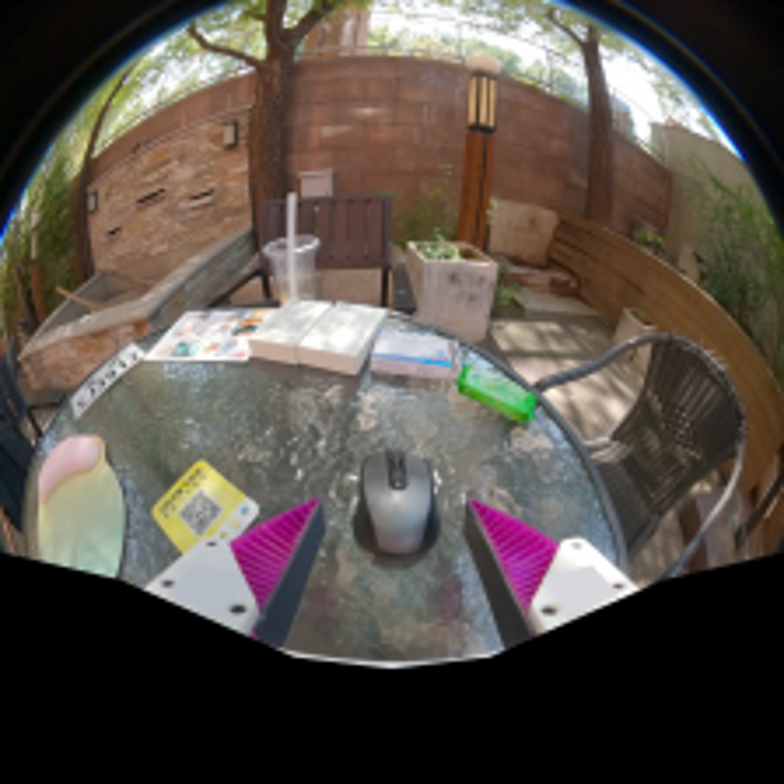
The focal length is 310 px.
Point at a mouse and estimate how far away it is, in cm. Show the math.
Location: (397, 495)
Edges: (362, 502), (432, 502)
Size in the image = 432 − 362 = 70 px
Actual size ≈ 4.9 cm
Depth = focal length × actual size / size in the image = 310 × 4.9 / 70 = 21.7 cm
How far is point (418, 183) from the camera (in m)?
2.660
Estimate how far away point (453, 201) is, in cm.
280.6
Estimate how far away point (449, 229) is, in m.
3.009
